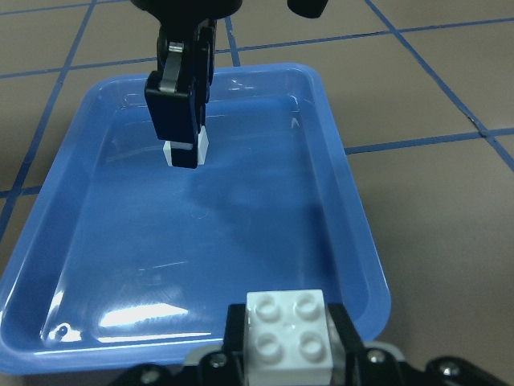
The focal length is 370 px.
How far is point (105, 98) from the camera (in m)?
0.428
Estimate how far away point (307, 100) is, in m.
0.412
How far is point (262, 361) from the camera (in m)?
0.134
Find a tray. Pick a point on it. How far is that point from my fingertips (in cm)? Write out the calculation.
Where the fingertips would meet: pixel (286, 327), depth ≈ 16.0 cm
Tray: pixel (136, 251), depth ≈ 30.8 cm
Ahead = object depth - fingertip depth = 30.8 - 16.0 = 14.8 cm
Right of the fingertips ≈ -11.2 cm
Down from the fingertips ≈ -1.0 cm
Total distance = sqrt(ahead^2 + right^2 + down^2) = sqrt(14.8^2 + (-11.2)^2 + (-1.0)^2) = 18.6 cm
